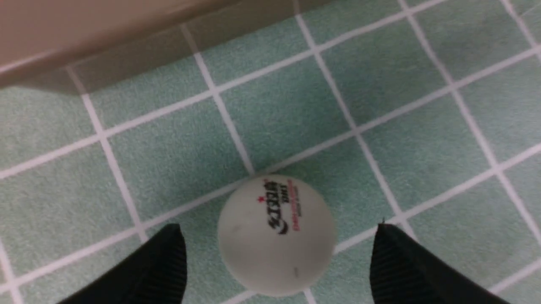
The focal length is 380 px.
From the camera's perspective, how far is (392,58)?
0.578ft

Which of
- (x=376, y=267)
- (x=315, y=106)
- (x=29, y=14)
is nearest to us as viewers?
(x=29, y=14)

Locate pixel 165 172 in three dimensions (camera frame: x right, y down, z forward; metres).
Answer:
(-0.043, 0.006, 0.155)

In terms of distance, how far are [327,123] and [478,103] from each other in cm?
7.2

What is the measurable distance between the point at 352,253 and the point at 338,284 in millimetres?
14

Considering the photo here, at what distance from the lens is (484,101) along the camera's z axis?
0.18m

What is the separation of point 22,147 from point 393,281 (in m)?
0.14

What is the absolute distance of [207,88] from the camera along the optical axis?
0.539 ft

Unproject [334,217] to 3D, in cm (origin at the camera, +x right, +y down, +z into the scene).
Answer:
(2.6, 2.5, 15.7)

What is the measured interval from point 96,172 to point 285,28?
0.10 meters

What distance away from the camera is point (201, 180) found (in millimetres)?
155

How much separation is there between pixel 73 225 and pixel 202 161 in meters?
0.05

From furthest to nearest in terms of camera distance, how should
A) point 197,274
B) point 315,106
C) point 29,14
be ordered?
point 315,106, point 197,274, point 29,14

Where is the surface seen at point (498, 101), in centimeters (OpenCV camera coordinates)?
(10.4, -2.6, 17.7)

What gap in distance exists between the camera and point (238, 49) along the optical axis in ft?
0.56

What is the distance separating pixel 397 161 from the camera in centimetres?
16.6

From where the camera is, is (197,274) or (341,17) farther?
(341,17)

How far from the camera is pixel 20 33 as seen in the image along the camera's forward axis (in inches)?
2.72

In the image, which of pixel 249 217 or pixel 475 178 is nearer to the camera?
pixel 249 217

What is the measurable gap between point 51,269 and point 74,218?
0.02 meters

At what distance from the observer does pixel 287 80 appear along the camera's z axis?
0.553 feet

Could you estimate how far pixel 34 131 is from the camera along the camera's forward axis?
153 mm
